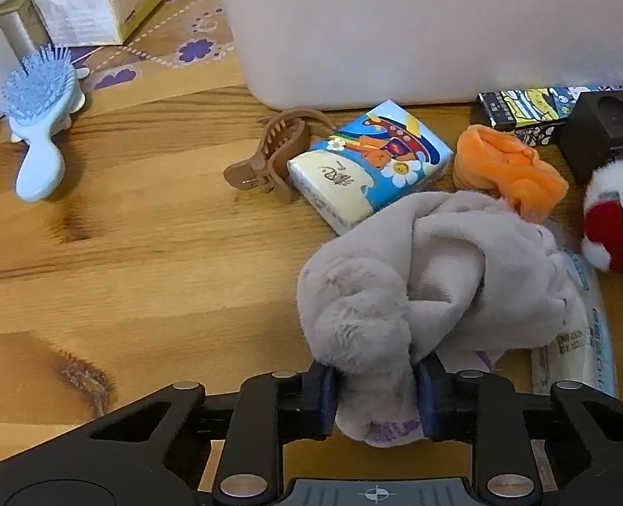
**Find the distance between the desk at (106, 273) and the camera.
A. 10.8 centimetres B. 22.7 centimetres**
B

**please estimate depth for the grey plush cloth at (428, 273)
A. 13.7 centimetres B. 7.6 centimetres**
A

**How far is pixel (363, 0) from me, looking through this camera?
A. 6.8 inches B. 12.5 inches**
A

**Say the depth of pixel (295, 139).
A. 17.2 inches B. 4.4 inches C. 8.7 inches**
C

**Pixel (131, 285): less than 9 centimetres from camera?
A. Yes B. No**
B

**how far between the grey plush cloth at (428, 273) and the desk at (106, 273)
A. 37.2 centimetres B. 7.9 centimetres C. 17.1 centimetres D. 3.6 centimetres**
C

